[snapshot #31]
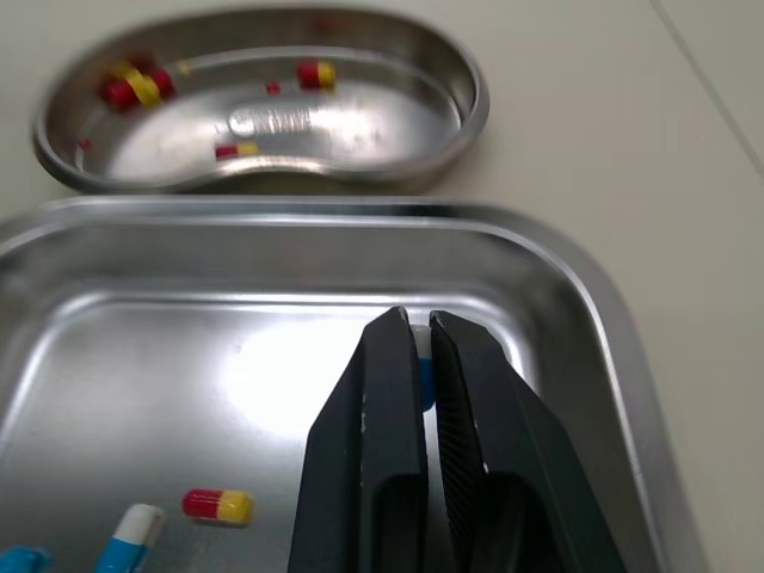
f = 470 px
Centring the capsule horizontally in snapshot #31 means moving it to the right.
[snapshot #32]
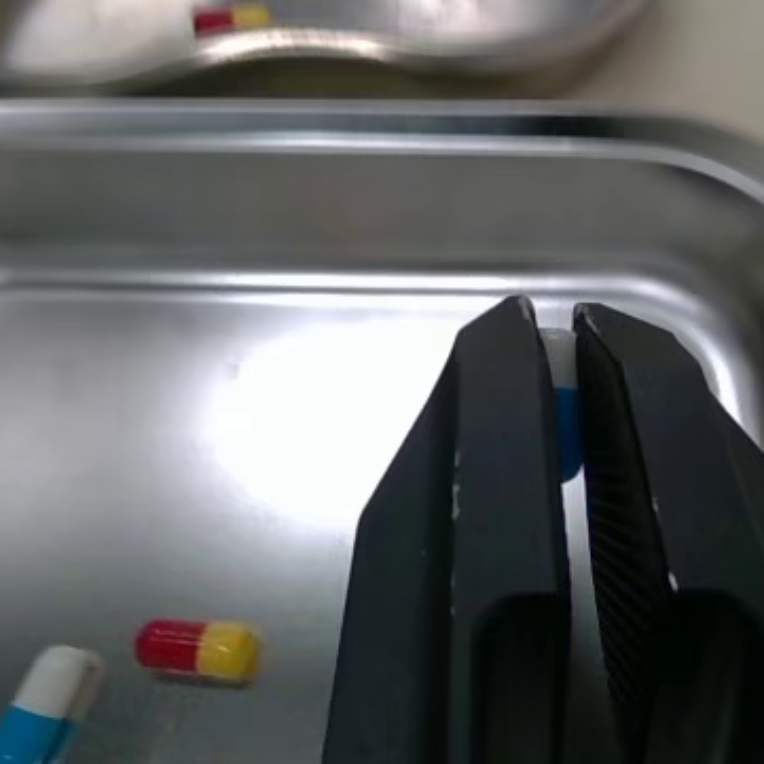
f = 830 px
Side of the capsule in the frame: left.
